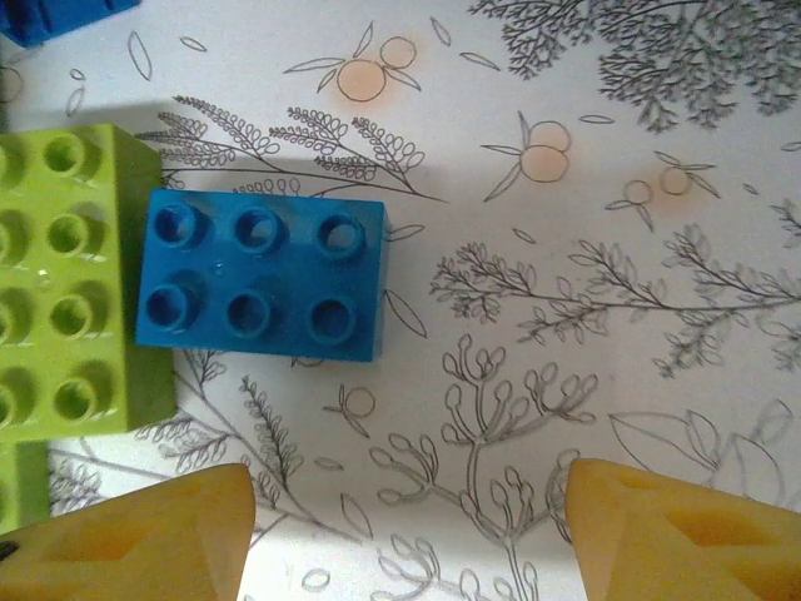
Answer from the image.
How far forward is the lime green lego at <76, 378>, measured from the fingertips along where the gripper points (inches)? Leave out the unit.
0.3
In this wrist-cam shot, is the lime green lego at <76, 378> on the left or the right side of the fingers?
left
